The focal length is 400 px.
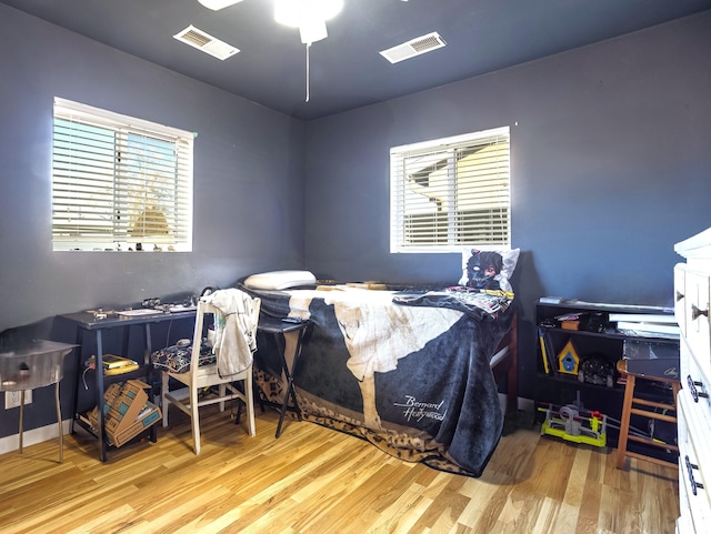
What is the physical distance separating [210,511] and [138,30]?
284 centimetres

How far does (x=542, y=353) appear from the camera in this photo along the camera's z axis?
262cm

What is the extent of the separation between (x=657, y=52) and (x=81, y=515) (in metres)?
4.07

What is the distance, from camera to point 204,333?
3129mm

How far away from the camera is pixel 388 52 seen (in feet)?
9.27

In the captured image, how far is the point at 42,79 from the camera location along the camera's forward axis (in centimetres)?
248

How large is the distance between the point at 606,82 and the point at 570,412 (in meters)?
2.21

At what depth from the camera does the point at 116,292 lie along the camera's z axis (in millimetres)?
2812

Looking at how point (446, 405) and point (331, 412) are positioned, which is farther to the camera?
point (331, 412)

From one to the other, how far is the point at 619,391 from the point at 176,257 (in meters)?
3.21

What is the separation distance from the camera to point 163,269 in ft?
10.1

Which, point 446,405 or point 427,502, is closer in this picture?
point 427,502

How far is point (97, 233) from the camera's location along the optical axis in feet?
9.11

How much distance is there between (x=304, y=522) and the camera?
5.68 ft

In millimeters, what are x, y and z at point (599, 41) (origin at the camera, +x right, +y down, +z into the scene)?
(1655, -1531, 2689)

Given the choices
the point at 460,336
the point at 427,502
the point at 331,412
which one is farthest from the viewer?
the point at 331,412

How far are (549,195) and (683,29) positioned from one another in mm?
1214

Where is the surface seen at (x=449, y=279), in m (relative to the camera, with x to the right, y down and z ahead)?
(0.79, 0.10, 3.33)

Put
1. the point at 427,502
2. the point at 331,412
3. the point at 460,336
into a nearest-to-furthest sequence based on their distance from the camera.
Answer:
the point at 427,502
the point at 460,336
the point at 331,412

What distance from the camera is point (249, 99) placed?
366 cm

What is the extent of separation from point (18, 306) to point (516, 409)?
11.1ft

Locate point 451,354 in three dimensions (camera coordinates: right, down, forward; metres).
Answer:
(0.54, 0.50, 2.24)

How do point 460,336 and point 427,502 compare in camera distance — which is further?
point 460,336
